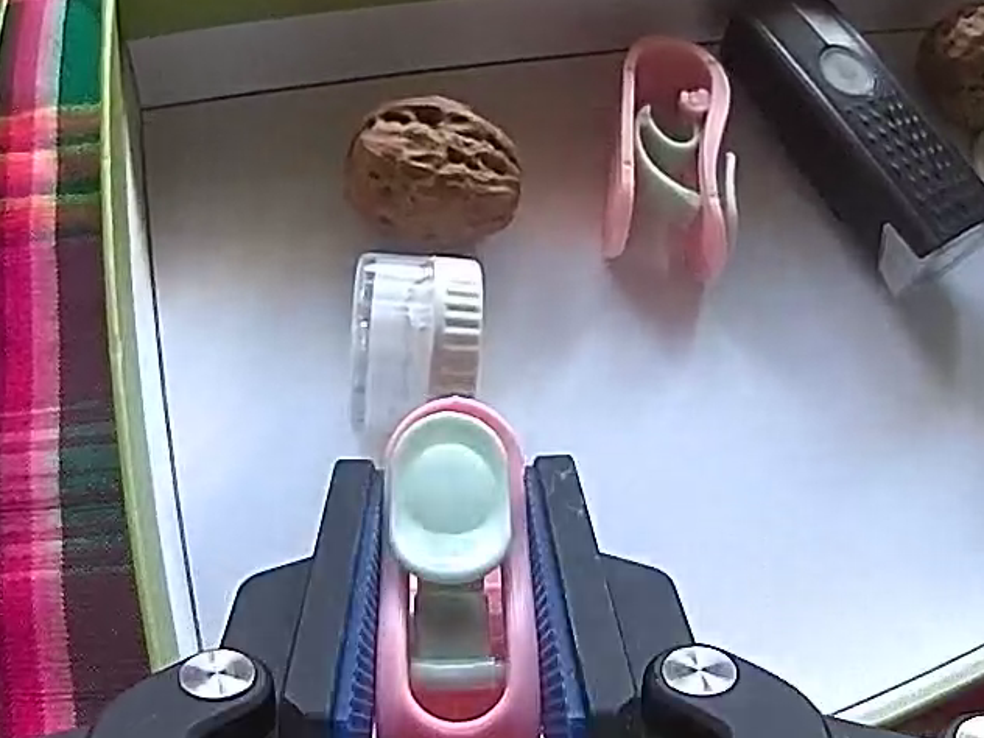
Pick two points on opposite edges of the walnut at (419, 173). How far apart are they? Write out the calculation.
Real size ≈ 2.9 cm
Edge pixels: (346, 173), (520, 173)
Size in the image = 520 - 346 = 174 px
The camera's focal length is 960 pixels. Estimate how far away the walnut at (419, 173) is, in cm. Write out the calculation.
Depth = focal length × real size / size in the image = 960 × 2.9 / 174 = 16.0 cm
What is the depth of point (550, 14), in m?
0.190
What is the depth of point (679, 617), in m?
0.088
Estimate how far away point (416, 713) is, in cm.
9.5
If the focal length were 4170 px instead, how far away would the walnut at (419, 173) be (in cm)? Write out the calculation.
Depth = focal length × real size / size in the image = 4170 × 2.9 / 174 = 69.5 cm
